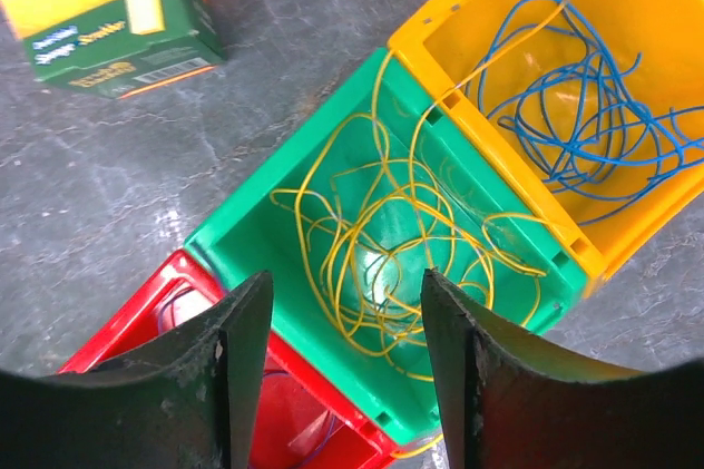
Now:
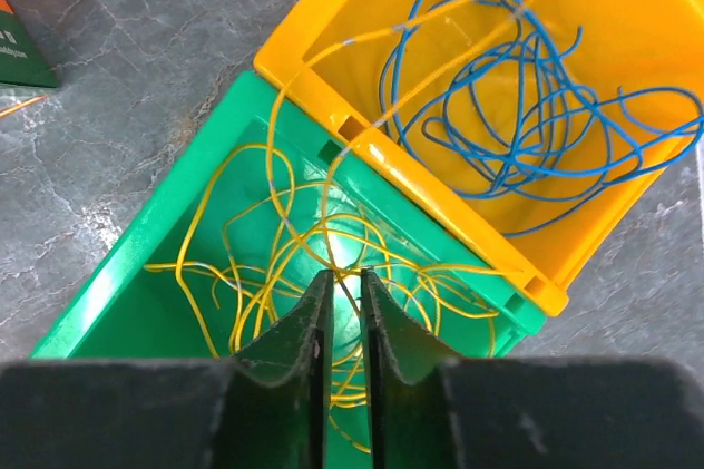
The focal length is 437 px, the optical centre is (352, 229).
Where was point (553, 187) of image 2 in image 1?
[607, 189]
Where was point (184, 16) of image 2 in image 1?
[324, 19]
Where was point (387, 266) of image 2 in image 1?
[452, 240]
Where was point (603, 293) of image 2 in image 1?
[646, 302]
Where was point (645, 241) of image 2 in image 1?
[691, 259]
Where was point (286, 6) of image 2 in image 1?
[401, 19]
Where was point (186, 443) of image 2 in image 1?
on the gripper
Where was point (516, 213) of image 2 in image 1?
[571, 209]
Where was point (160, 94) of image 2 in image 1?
[296, 75]
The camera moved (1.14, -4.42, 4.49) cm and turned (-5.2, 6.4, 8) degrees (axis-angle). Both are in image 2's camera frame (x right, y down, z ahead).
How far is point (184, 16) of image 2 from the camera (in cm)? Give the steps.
Same point in image 1: (324, 19)
Lens distortion: small
With the camera's turn undone = (324, 19) rotated by (5.2, -6.4, -8) degrees = (238, -26)
Disparity in x = 238 - 184 = 54 px
Pixels from centre = 238 - 352 = -114 px
Depth = (focal length * move right - pixels from centre * move ahead) / disparity = (437 * 1.14 - (-114) * 4.49) / 54 = (498.18 - (-511.86)) / 54 = 1010.04 / 54 = 18.7 cm
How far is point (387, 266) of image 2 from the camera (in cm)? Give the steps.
Same point in image 1: (452, 240)
Lens distortion: small
With the camera's turn undone = (452, 240) rotated by (5.2, -6.4, -8) degrees = (400, 190)
Disparity in y = 190 - 266 = -76 px
Pixels from centre = 190 - 229 = -39 px
Depth = (focal length * move down - pixels from centre * move ahead) / disparity = (437 * (-4.42) - (-39) * 4.49) / (-76) = (-1931.54 - (-175.11)) / (-76) = -1756.43 / (-76) = 23.1 cm
